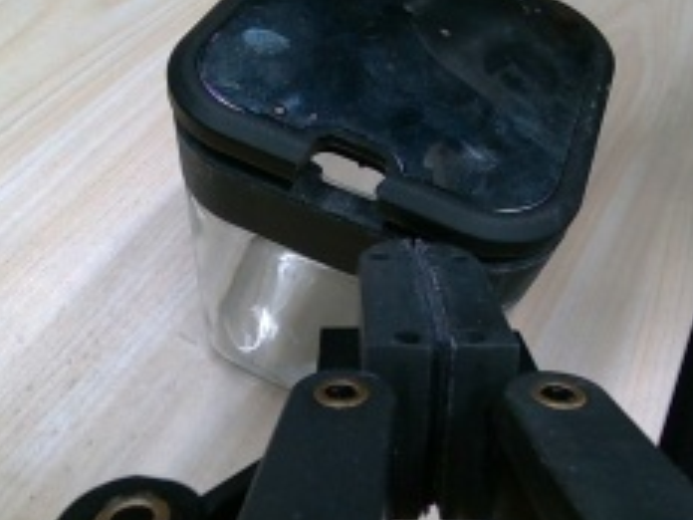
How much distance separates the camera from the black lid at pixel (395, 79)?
Its depth is about 119 mm.

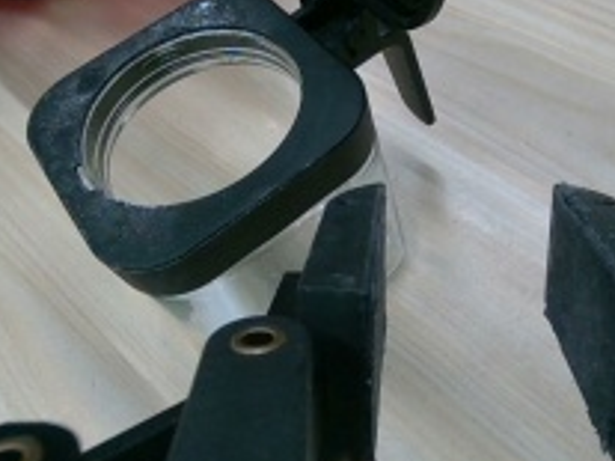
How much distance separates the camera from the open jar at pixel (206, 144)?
Its depth is about 269 mm.

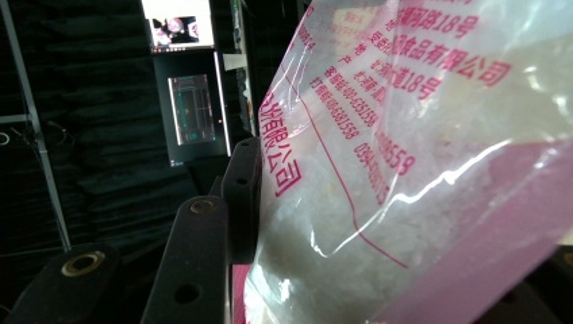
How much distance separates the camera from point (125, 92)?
Its depth is about 2525 mm.

